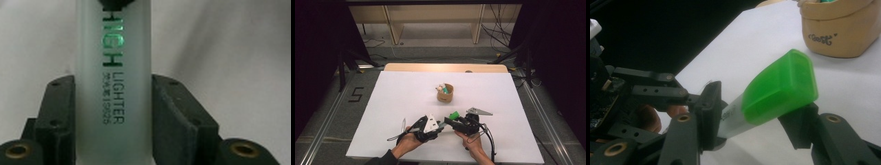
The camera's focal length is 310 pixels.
Q: Compare the highlighter near column 113, row 95 with the spot at column 55, row 46: which one is closer to the camera? Reply in plain English.
A: the highlighter near column 113, row 95
Q: Length of the straight line joining the spot at column 7, row 40 and the highlighter near column 113, row 95? Reply in plain English.
A: I get 14.5 centimetres.
Q: Work out how far the spot at column 194, row 154 is from the camera's viewpoint. Reply in plain English.
A: The depth is 7.1 centimetres.
